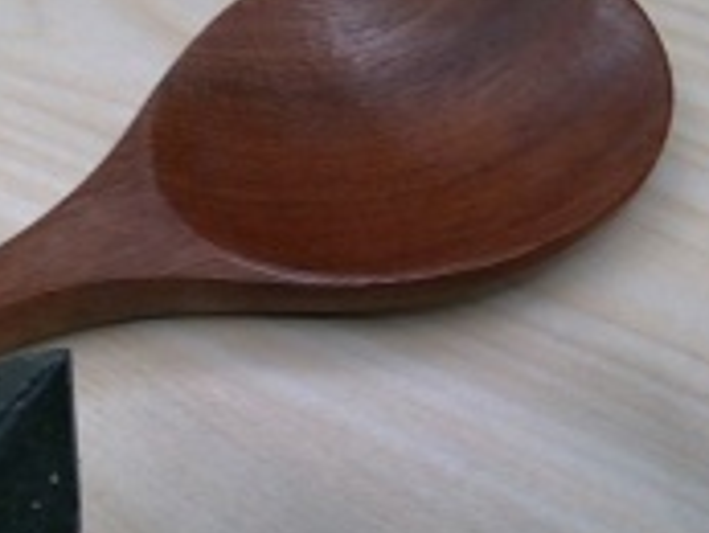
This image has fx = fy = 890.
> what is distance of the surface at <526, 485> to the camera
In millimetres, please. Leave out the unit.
127
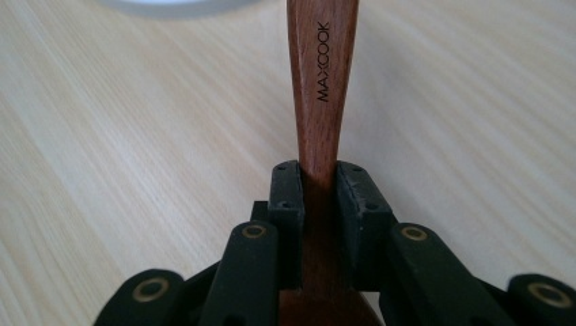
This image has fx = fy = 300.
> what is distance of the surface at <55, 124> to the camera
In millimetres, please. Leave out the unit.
161
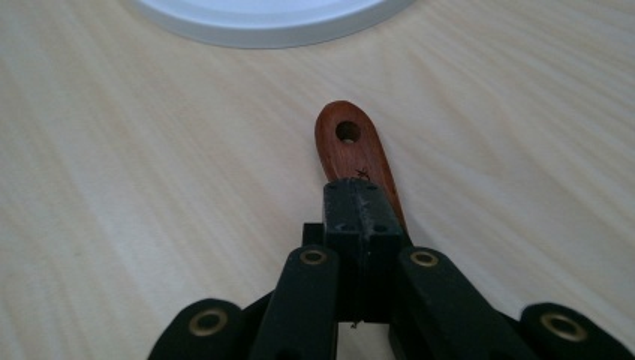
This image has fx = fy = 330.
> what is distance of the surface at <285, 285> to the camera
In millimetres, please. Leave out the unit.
63
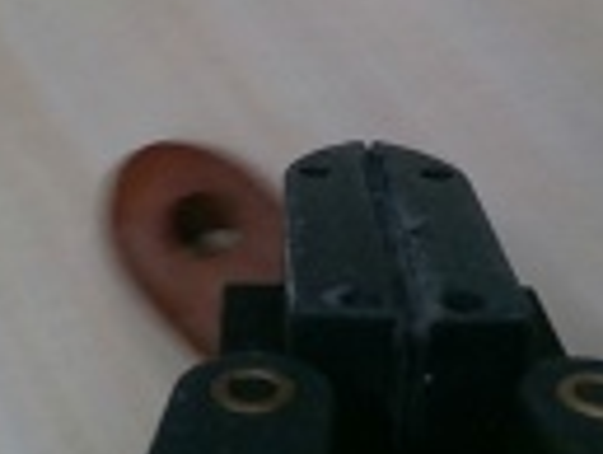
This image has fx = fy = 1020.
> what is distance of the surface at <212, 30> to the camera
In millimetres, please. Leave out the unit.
168
